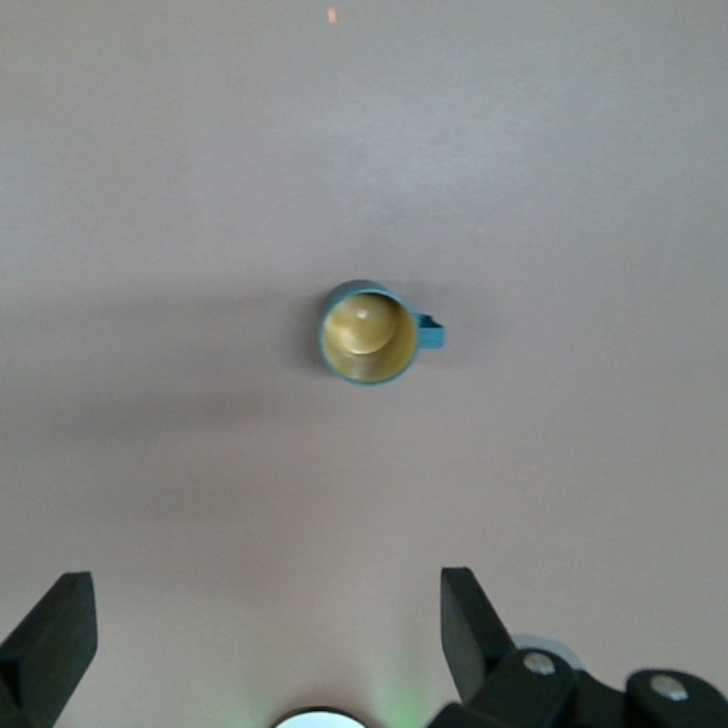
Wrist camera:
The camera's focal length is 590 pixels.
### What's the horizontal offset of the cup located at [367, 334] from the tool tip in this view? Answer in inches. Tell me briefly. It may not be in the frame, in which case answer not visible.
2.9 inches to the right.

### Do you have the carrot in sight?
no

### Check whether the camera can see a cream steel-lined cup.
no

